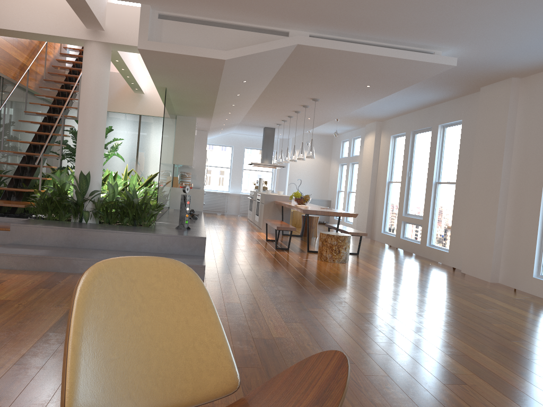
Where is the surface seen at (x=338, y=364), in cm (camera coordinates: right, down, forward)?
(20, 48, 140)

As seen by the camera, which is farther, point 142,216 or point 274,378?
point 142,216

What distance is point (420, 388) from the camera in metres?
2.55

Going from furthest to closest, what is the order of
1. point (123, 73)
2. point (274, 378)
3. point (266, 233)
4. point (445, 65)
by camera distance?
point (266, 233), point (123, 73), point (445, 65), point (274, 378)

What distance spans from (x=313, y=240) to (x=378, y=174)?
2.50m

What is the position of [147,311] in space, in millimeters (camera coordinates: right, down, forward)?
(-415, 362, 1568)

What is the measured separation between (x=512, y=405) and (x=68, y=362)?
2216mm

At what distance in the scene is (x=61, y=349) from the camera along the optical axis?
104 inches

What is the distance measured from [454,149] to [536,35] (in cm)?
340

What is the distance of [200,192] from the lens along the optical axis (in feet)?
31.6

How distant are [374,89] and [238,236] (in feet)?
12.5

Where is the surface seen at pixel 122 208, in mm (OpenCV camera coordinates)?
(-1858, 56, 5853)

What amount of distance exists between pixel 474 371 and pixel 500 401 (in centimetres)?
41

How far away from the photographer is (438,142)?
820 cm

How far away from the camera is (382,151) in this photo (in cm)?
1062

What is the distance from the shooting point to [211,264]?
18.9 feet

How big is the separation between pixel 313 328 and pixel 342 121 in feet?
27.5

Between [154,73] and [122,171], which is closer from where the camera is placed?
[154,73]

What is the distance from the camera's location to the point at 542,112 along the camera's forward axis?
18.7ft

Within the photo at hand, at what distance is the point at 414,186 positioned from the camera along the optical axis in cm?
907

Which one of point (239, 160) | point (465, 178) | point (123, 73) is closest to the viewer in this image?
point (465, 178)

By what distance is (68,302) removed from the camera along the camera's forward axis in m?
3.58

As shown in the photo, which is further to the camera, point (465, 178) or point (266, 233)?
point (266, 233)
